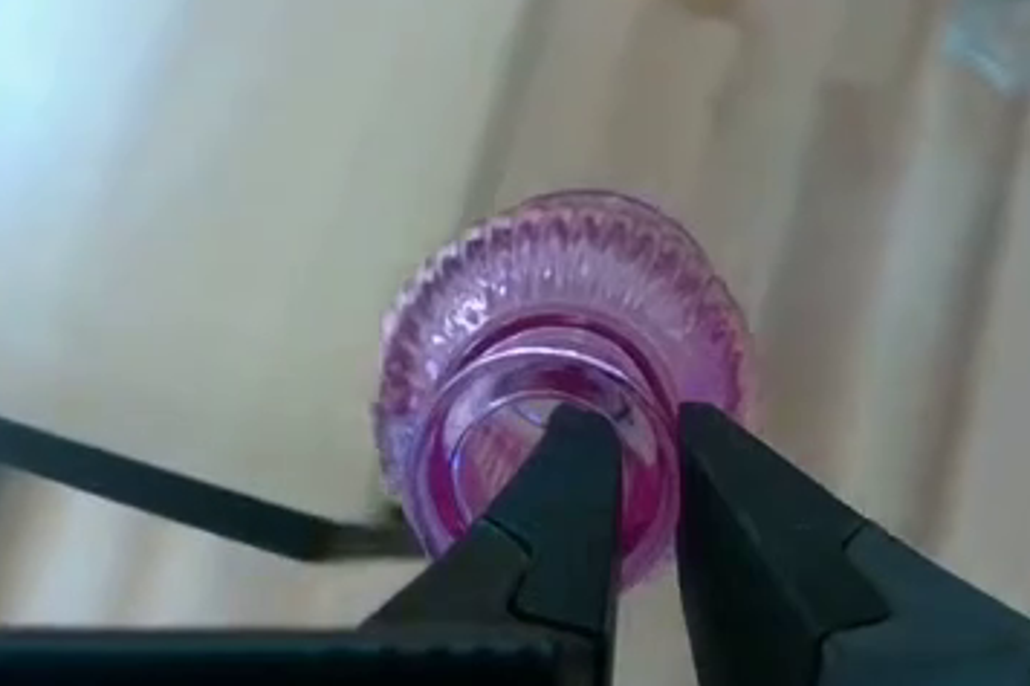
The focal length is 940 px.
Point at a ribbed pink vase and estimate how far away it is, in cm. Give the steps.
Pixel: (568, 308)
Edge pixels: (384, 353), (747, 407)
Span in pixels = √((747 − 384)² + (407 − 353)²) = 367 px
Physical span ≈ 5.1 cm
Depth = focal length × physical span ÷ span in pixels = 940 × 5.1 ÷ 367 = 13.1 cm
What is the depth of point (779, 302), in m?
0.40
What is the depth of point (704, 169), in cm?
41.6
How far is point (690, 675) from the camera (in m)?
0.36
